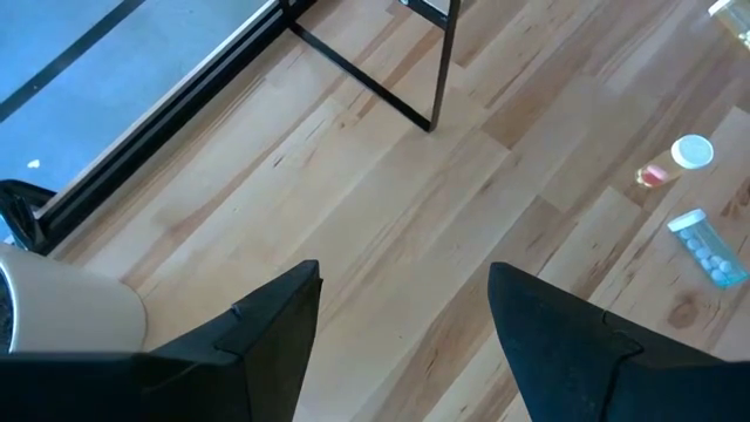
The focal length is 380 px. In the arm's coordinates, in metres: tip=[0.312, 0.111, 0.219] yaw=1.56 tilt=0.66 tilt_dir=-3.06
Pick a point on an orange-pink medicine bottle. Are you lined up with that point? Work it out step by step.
Orange-pink medicine bottle: at (688, 156)
Spot straight below the gripper: (408, 315)
Offset right in the picture ≈ 0.219 m
Offset up in the picture ≈ 0.114 m
Picture right, in the arm's axes = (cos(yaw), sin(yaw)) = (cos(1.56), sin(1.56)) = (0.011, 1.000)
Picture up, in the arm's axes = (-sin(yaw), cos(yaw)) = (-1.000, 0.011)
Move = offset right × picture right + offset up × picture up = 0.219 × (0.011, 1.000) + 0.114 × (-1.000, 0.011) = (-0.112, 0.220) m
Target = tip + move = (0.312, 0.111) + (-0.112, 0.220) = (0.200, 0.331) m
Length of the move = √((-0.112)² + 0.220²) = 0.247 m
Lined up (within 0.02 m)? 0.247 ≥ 0.02, so no
